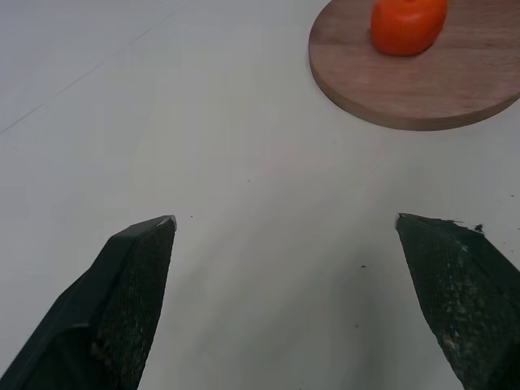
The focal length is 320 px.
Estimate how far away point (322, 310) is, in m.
0.144
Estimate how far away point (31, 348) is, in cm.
5.6
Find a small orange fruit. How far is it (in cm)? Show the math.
Location: (407, 26)
Edge pixels: (371, 28), (441, 28)
Apparent size = 441 - 371 = 70 px
Real size ≈ 3.9 cm
Depth = focal length * real size / apparent size = 320 * 3.9 / 70 = 17.8 cm
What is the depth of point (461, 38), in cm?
19.6
